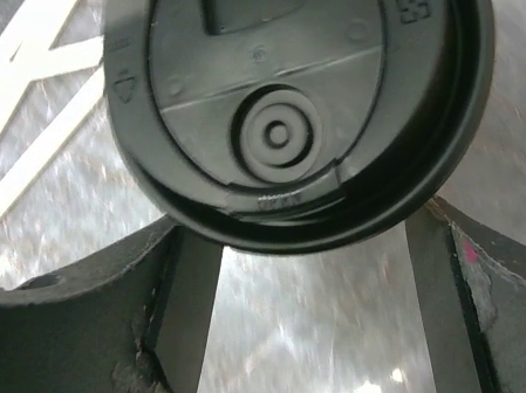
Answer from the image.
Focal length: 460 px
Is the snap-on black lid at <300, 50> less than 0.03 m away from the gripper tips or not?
No
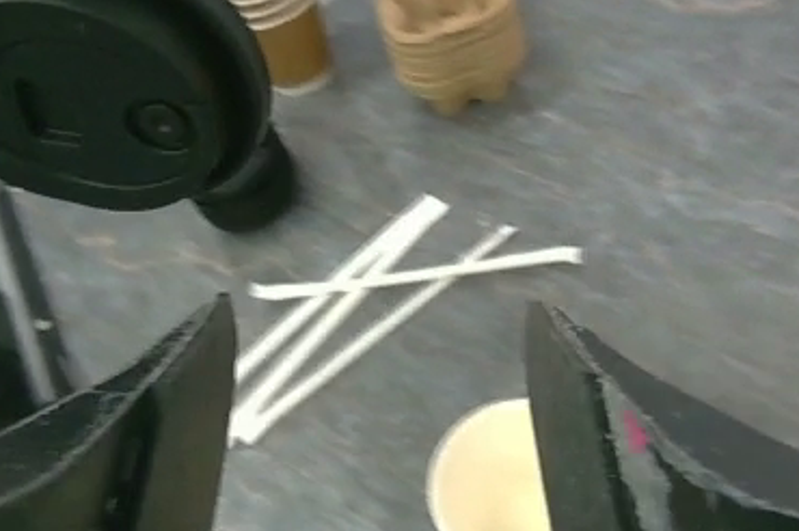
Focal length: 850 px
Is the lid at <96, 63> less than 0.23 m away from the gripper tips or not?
Yes
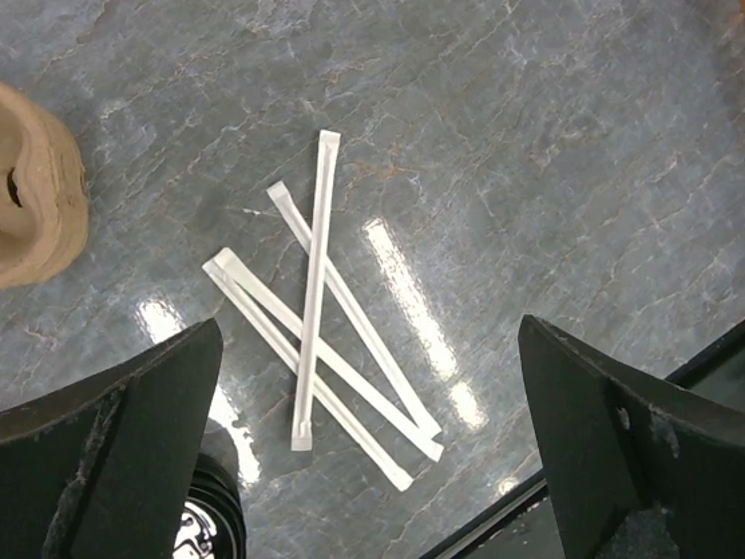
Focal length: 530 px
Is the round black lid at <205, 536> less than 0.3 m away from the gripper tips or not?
Yes
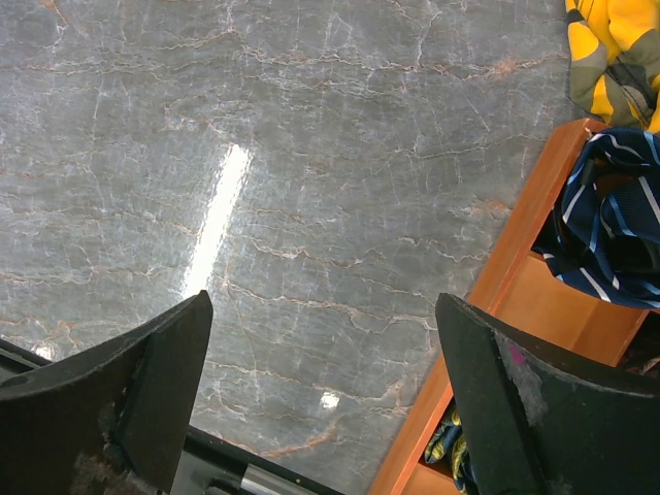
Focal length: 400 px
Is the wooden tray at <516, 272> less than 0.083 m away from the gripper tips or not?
No
